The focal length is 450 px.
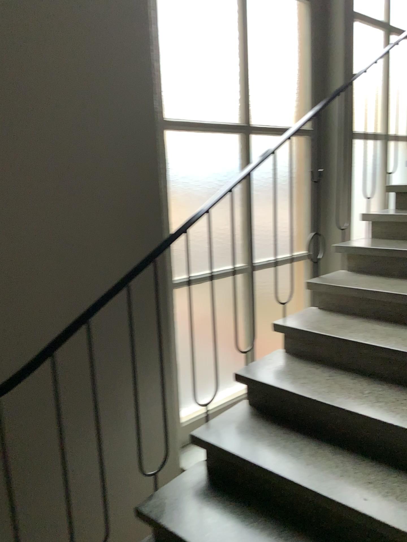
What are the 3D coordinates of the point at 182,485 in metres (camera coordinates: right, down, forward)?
(-0.08, 0.87, 1.79)

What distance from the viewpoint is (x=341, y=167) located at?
304 centimetres

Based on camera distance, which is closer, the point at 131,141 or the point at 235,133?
the point at 131,141

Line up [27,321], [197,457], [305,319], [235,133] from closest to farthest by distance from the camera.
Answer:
[27,321], [197,457], [305,319], [235,133]

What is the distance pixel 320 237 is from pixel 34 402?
229 centimetres

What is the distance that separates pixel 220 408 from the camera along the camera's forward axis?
2.71 meters

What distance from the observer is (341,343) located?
6.72 feet

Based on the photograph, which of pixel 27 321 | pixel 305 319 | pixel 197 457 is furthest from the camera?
pixel 305 319

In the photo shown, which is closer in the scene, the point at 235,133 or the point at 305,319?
the point at 305,319

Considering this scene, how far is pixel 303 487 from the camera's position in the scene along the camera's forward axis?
5.07 feet

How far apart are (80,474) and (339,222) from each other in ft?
7.43

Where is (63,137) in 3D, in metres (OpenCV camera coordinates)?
(-0.53, -0.49, 1.74)

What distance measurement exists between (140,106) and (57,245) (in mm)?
696

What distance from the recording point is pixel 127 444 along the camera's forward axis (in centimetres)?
206

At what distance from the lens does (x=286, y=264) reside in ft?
10.9

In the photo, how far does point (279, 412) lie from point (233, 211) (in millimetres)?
1191

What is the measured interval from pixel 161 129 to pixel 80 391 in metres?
1.21

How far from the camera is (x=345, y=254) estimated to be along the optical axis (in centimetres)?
269

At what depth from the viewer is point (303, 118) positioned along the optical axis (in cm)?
292

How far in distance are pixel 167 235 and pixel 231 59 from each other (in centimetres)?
125

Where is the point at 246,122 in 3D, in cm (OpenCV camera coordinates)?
(26, -84, 267)

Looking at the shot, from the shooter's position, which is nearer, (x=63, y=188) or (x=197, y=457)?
(x=63, y=188)

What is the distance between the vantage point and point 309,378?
1993 mm
